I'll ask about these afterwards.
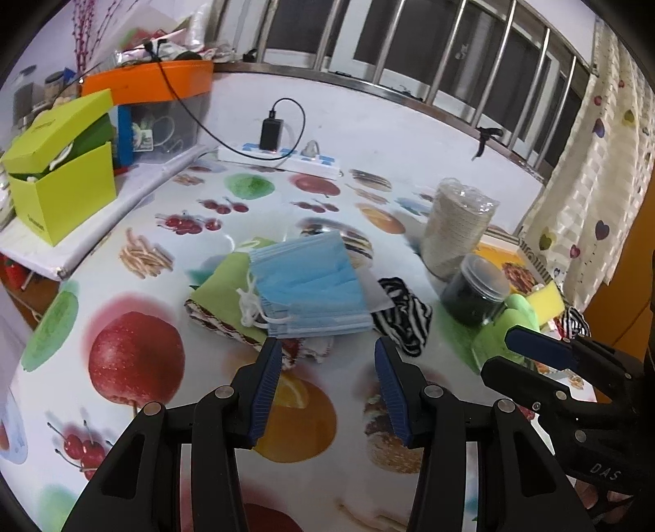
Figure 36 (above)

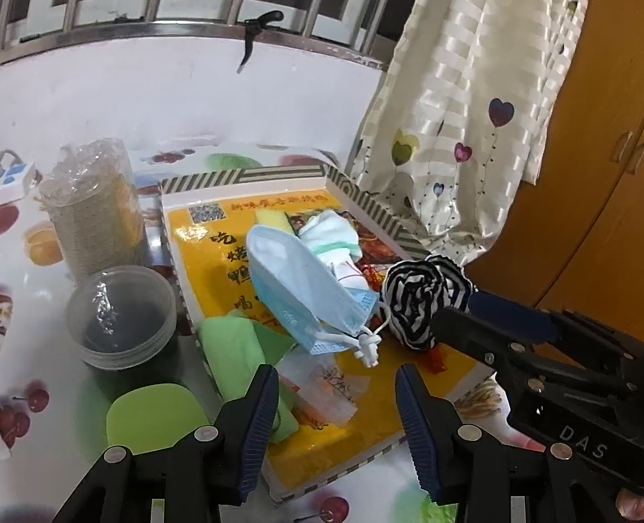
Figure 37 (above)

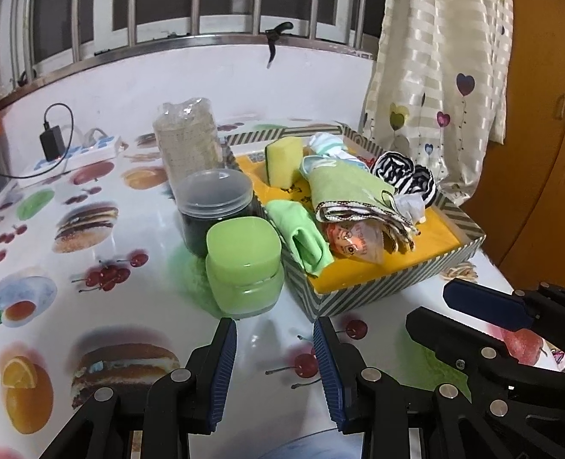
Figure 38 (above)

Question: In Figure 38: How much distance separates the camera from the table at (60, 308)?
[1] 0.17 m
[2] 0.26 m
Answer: 1

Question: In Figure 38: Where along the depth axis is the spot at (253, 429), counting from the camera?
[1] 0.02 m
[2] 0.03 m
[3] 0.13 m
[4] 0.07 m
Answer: 3

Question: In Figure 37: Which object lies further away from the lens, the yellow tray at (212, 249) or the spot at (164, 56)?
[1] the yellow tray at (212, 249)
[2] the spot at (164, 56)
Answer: 2

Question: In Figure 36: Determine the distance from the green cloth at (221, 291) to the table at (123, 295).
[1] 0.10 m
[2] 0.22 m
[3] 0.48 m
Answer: 1

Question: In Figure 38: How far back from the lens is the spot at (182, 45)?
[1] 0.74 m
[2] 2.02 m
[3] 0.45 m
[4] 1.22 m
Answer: 3

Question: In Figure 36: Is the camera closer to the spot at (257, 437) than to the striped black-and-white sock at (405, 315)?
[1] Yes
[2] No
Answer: 1

